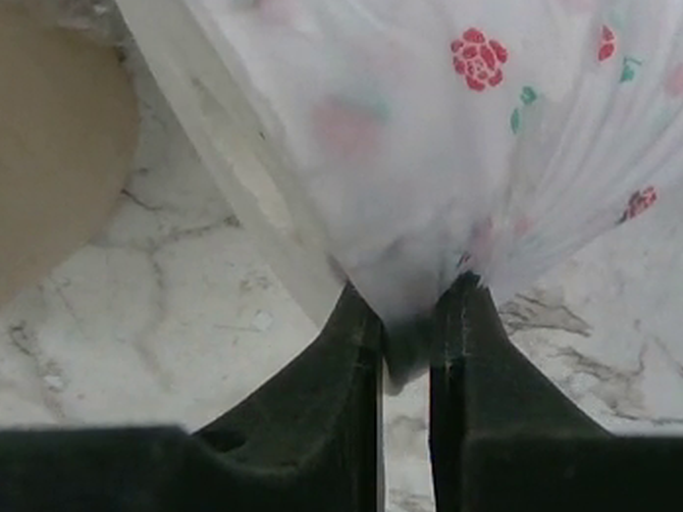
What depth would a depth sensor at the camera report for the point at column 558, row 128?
I'd estimate 4.9 in.
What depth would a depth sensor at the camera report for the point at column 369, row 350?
I'd estimate 4.1 in.
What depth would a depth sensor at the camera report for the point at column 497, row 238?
I'd estimate 5.1 in.
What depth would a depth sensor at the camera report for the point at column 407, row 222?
I'd estimate 4.7 in.
